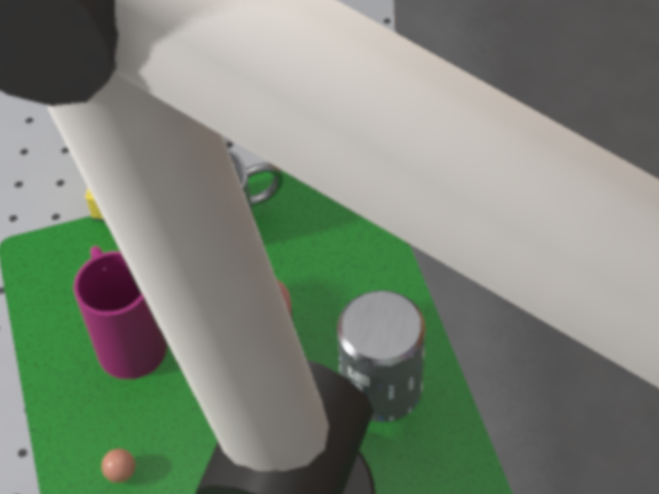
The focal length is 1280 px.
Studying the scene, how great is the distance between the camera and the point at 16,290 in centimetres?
124.9

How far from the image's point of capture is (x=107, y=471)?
111.2cm

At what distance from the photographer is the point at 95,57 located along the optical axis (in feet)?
1.916

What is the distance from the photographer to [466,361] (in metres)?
1.942

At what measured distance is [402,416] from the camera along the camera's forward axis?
3.776ft

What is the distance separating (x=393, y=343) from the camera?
42.25 inches

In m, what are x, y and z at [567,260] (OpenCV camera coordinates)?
(0.102, 0.006, 0.552)

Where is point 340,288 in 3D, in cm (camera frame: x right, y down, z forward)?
(1.0, 4.0, 123.7)

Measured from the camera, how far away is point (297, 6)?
22.60 inches

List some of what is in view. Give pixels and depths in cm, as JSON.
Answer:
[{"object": "can", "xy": [384, 350], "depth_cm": 107.0}, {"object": "ball", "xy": [118, 466], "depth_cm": 111.0}, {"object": "mug", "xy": [125, 331], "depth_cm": 112.1}]

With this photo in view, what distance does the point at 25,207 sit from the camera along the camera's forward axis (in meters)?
1.307
